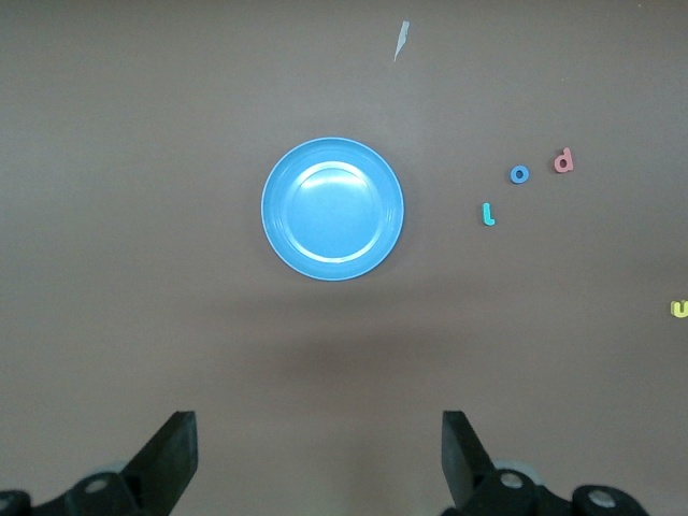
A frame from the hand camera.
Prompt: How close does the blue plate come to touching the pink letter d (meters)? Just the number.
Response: 0.218

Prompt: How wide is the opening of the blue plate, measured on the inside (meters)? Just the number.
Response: 0.186

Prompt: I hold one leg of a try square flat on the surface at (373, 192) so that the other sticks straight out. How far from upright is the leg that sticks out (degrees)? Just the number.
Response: 11

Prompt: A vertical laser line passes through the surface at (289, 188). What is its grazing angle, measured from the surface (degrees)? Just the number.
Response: 75

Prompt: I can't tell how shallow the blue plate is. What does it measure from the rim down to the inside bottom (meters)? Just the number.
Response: 0.018

